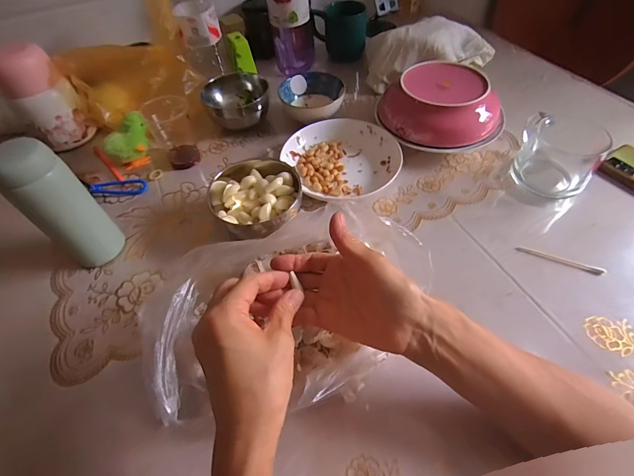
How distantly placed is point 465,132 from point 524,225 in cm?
17.2

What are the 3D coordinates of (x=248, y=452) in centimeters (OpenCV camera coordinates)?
(-4.1, 12.8, 20.2)

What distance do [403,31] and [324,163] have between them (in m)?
0.319

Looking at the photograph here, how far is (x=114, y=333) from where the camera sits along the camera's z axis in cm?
39.1

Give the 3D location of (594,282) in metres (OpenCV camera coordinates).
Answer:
(0.312, 0.050, 0.381)

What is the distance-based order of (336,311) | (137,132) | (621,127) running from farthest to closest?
1. (621,127)
2. (137,132)
3. (336,311)

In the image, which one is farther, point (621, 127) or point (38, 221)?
point (621, 127)

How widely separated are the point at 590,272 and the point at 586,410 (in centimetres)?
19.9

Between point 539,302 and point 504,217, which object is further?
point 504,217

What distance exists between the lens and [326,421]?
0.318 metres

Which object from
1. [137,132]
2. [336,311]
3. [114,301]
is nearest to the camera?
[336,311]

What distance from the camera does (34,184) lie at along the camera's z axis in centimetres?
34.9

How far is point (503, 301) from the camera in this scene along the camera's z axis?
0.384 meters

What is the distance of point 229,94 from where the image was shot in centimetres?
60.2

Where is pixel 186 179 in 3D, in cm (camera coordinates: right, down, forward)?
(-20.6, -9.2, 53.7)

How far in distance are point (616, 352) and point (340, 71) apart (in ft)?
2.321

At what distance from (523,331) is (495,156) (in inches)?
11.16

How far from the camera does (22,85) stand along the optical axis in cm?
50.9

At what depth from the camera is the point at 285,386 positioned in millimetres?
224

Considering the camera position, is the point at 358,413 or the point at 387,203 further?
the point at 387,203

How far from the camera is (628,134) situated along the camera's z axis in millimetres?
594

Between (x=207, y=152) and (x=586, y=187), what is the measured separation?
577 mm

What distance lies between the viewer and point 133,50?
1.810 feet
